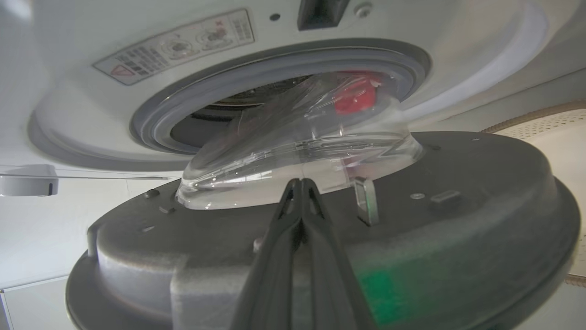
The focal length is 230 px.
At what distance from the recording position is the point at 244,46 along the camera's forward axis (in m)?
0.119

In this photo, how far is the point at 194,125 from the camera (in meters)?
0.328

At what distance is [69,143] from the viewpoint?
0.628 feet

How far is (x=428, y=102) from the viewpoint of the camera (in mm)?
264

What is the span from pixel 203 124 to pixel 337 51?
26.7cm

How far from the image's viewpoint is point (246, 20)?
10.2 cm

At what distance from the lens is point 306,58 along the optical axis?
0.134m

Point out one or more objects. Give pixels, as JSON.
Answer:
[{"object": "grey gasket", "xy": [274, 78]}]

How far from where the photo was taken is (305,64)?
5.39 inches

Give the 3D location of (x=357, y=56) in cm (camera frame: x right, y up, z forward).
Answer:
(4.1, 7.9, 14.0)

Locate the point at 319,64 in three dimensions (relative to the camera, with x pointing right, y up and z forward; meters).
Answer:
(0.017, 0.073, 0.138)

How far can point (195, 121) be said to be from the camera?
329 millimetres
